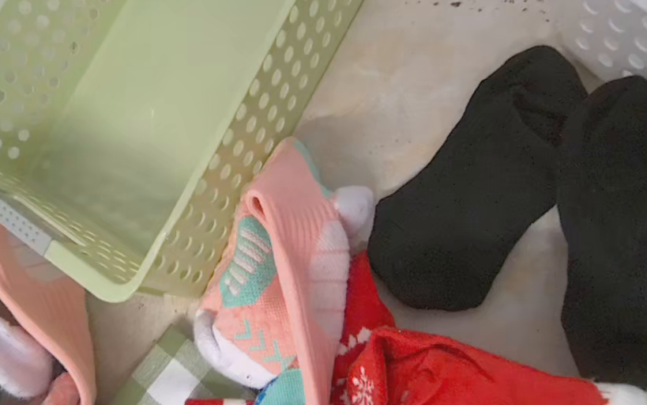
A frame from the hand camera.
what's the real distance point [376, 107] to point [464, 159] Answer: 2.6 in
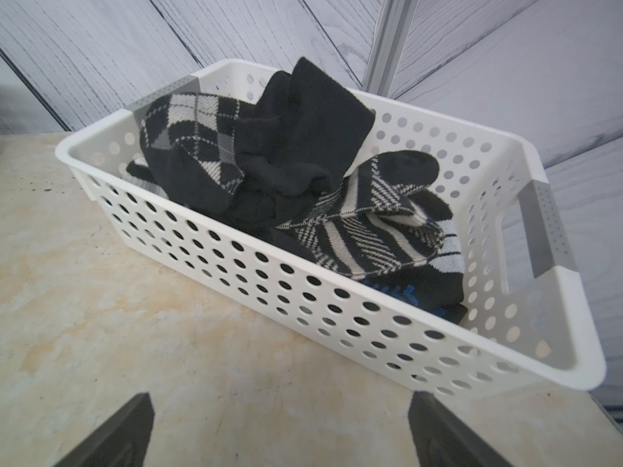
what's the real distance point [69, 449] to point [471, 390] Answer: 8.2 in
